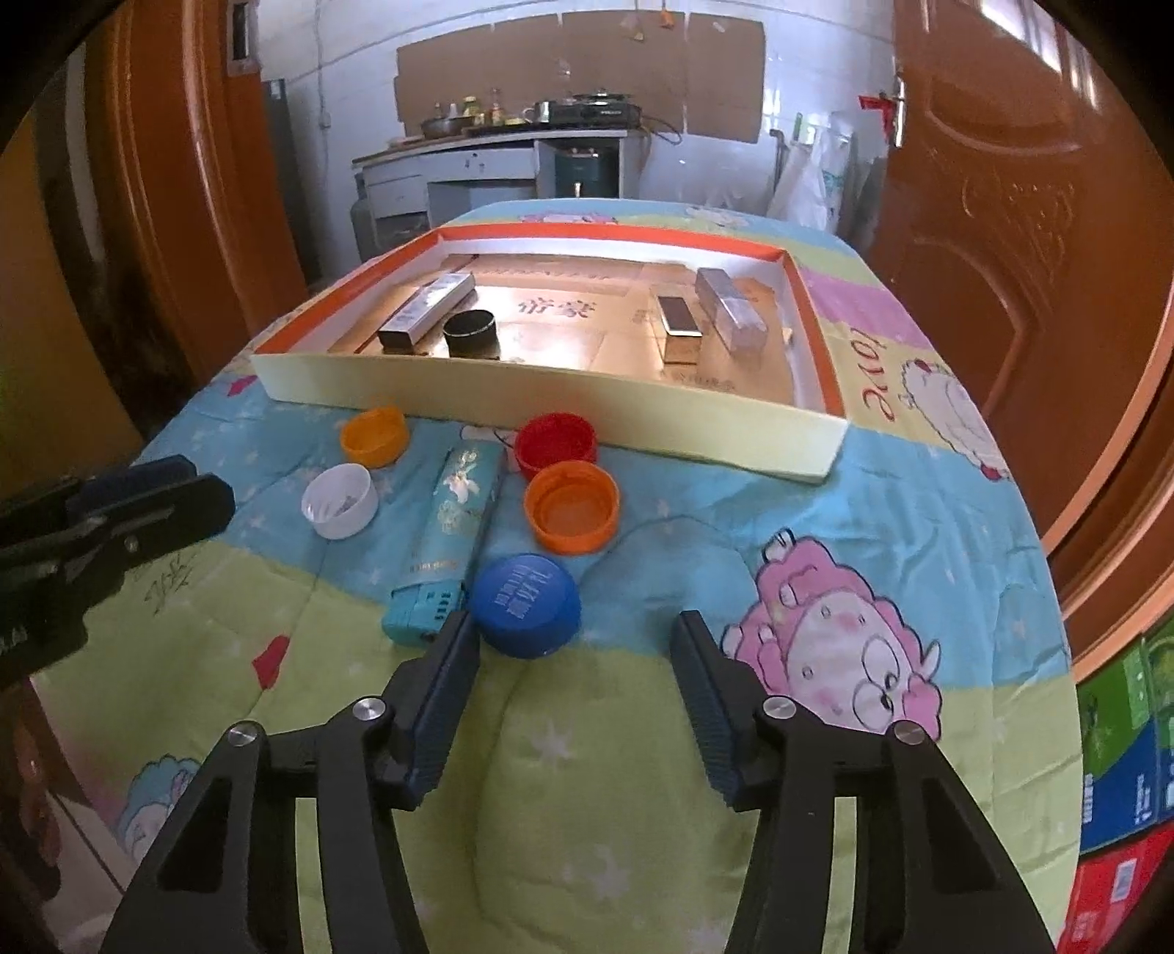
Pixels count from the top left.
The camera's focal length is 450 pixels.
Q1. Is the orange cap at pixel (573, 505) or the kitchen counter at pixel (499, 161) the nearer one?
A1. I'd say the orange cap.

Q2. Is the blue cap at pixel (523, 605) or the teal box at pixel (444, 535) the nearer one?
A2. I'd say the blue cap.

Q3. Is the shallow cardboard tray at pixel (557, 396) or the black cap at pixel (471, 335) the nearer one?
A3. I'd say the shallow cardboard tray.

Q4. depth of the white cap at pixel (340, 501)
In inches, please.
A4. Maybe 6.2 in.

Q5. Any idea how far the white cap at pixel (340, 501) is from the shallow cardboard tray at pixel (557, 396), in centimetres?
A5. About 9.3 cm, straight-line.

